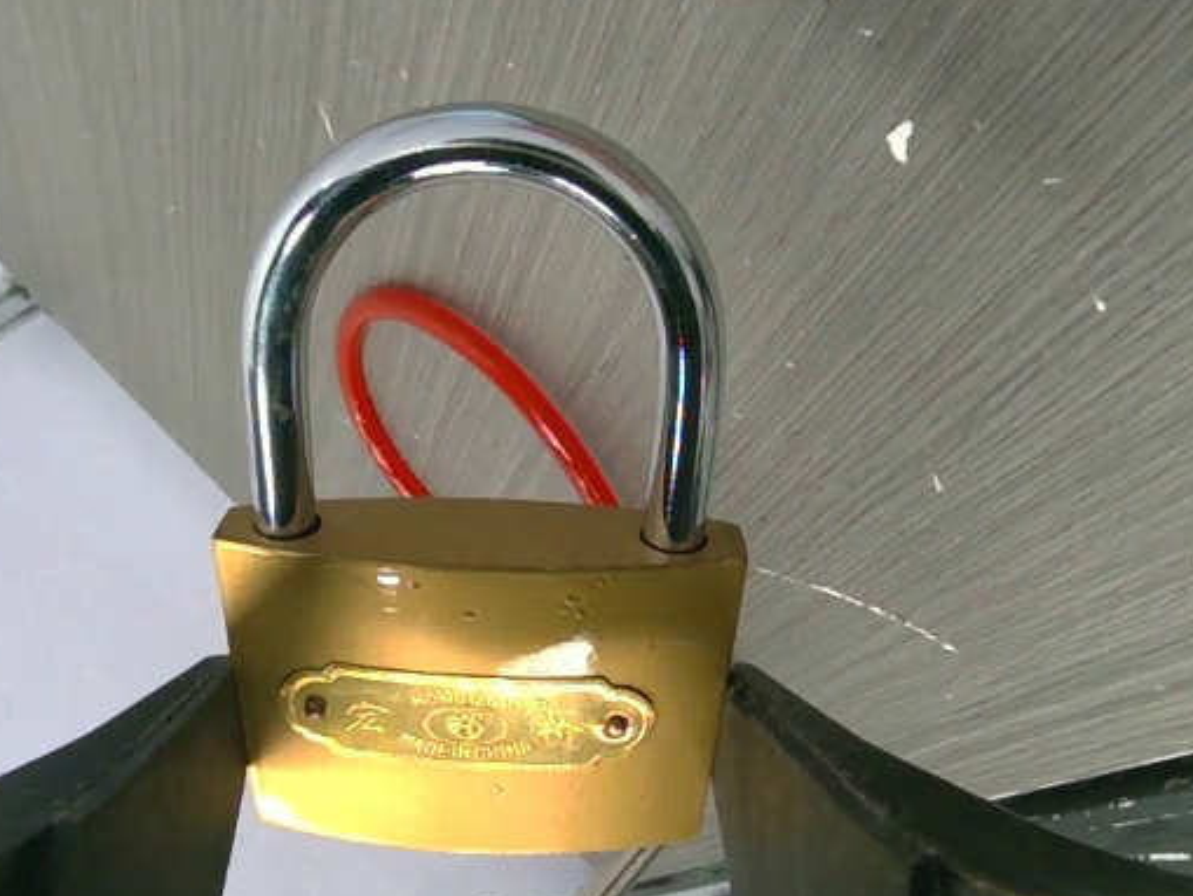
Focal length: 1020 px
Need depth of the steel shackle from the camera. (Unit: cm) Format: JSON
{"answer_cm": 10.3}
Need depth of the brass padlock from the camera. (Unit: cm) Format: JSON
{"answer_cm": 12.7}
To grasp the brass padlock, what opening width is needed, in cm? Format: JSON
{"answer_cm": 5.5}
